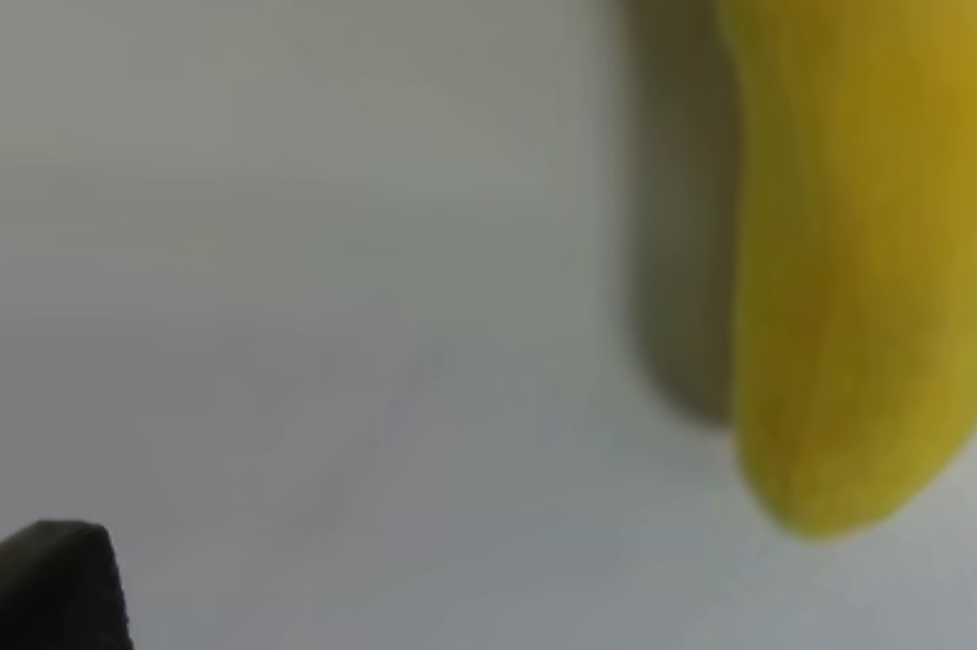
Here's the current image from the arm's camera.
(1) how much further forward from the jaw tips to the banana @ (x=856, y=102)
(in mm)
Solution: 86
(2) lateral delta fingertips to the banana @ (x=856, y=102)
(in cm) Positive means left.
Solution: -1.6
